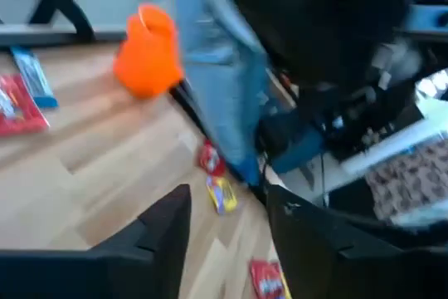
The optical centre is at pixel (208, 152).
Estimate the camera-relative 3D coordinates of the red candy packet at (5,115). Units: centimeters. Axes: x right, y down, z forward. (-23.2, -4.1, 30.5)
